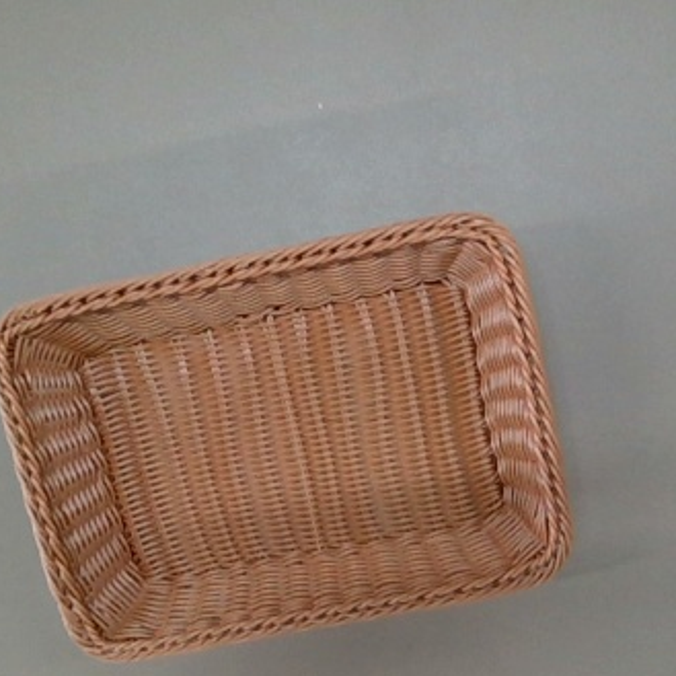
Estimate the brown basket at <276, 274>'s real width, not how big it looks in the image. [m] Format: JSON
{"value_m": 0.240}
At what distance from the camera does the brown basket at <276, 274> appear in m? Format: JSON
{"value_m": 0.491}
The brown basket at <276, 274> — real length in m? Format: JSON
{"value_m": 0.339}
